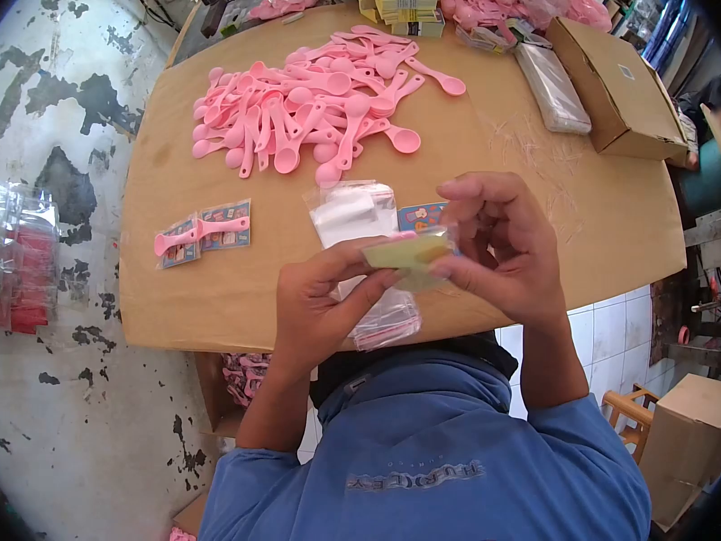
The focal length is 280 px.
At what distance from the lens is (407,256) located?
0.643 feet

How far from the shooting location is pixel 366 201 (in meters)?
0.332

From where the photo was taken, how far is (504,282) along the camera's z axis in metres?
0.178

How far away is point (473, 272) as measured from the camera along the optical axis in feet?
0.593

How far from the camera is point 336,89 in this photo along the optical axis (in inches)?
13.28

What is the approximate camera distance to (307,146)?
35.5 cm

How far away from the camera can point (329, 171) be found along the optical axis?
1.122 ft

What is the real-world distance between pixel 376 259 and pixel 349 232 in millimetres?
145

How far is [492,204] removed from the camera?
0.178m

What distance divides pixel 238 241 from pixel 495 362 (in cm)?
49.2

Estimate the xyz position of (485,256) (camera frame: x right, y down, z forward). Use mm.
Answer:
(108, -12, 222)

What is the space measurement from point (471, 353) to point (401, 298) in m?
0.233

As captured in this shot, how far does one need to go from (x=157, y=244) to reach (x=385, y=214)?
37.5cm

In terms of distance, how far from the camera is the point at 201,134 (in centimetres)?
38.2

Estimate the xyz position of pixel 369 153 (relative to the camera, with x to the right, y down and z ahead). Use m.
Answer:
(0.013, -0.156, 0.348)

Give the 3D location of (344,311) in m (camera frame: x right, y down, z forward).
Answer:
(-0.012, 0.032, 0.215)

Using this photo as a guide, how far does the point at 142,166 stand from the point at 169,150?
7.7 cm

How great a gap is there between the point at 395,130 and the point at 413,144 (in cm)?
3.2
